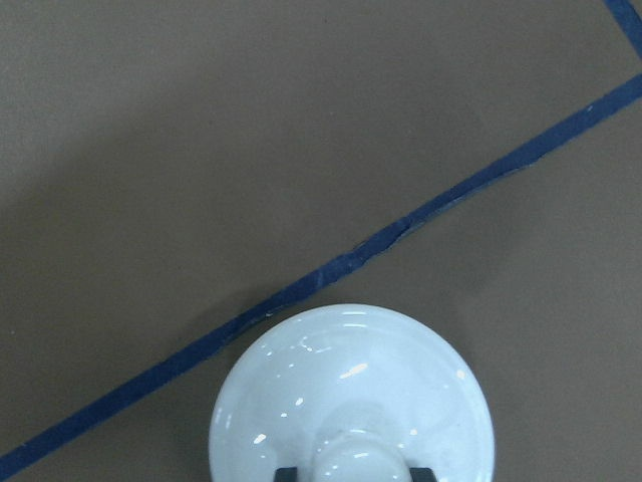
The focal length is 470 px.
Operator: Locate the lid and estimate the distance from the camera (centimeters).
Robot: x=351, y=382, 18 cm
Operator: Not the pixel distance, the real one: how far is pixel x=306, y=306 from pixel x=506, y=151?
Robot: approximately 11 cm
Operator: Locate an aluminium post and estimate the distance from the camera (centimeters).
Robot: no aluminium post in this image
